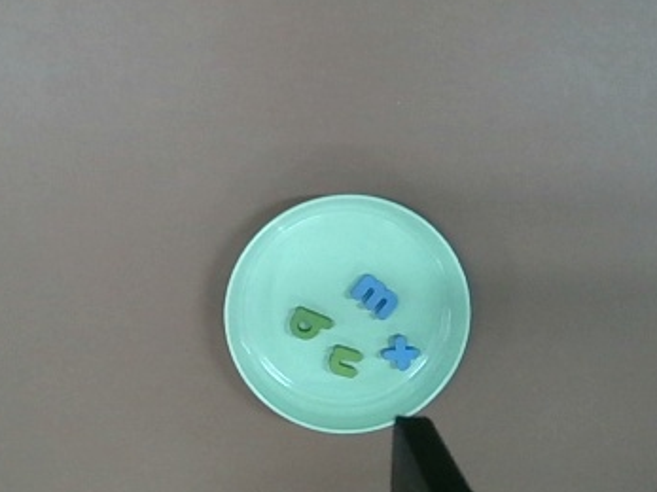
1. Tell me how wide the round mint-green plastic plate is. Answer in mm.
198 millimeters
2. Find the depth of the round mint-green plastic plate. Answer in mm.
615 millimeters
